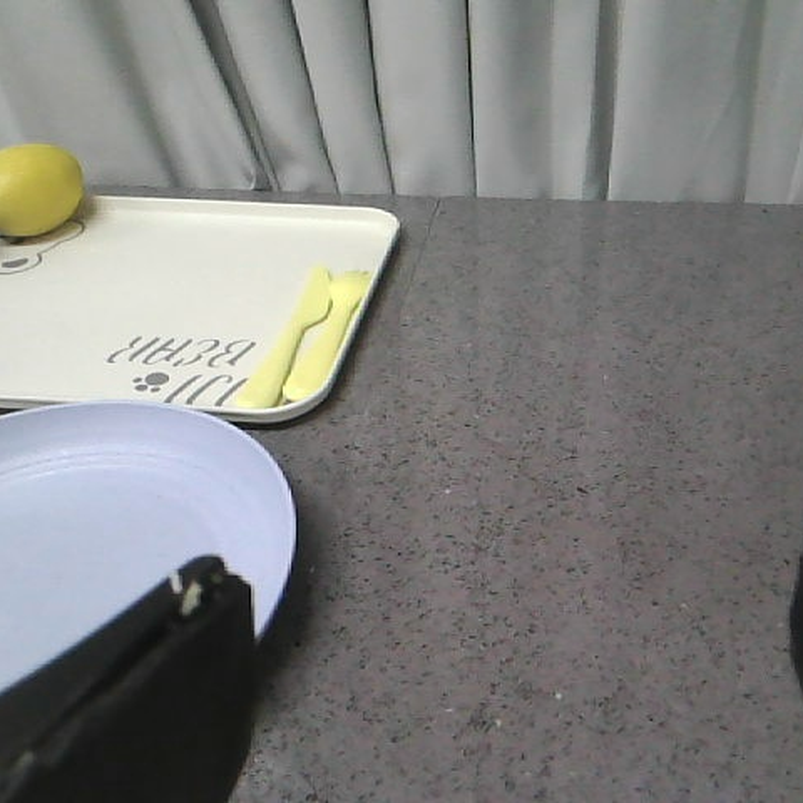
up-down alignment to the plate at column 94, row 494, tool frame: Down 12.3cm.
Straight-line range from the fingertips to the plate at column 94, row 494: 35.3cm.
